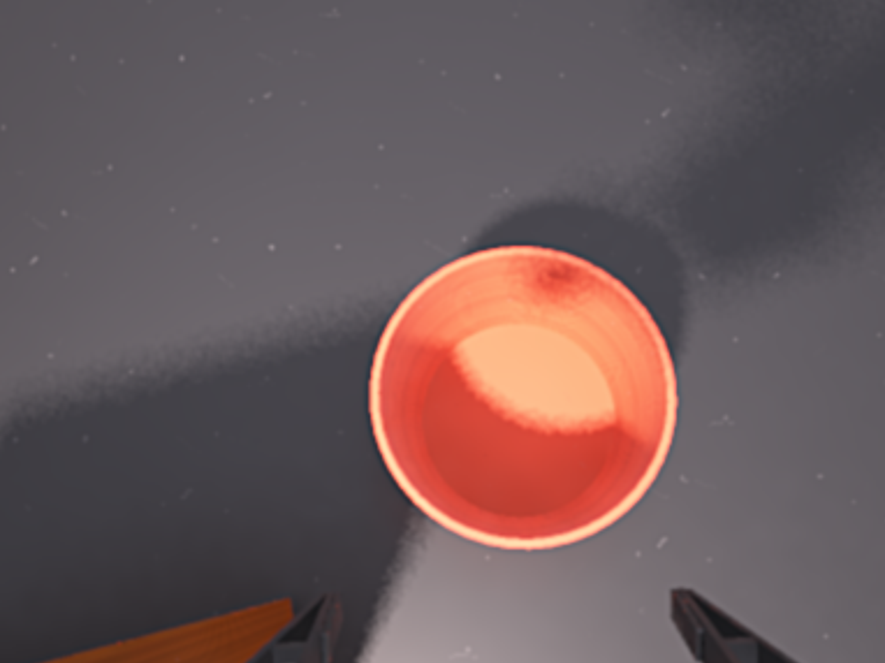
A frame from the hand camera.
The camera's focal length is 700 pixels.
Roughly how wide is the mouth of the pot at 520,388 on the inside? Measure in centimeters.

approx. 10.9 cm

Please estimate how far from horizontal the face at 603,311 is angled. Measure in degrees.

approx. 85°

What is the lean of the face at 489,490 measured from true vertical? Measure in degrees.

approx. 90°

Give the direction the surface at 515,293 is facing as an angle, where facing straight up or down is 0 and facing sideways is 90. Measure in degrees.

approx. 82°

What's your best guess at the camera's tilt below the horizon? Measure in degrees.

approx. 74°

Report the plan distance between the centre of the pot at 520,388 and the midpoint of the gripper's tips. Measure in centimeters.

approx. 6.6 cm

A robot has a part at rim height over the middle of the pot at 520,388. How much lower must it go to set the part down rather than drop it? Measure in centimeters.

approx. 7.1 cm

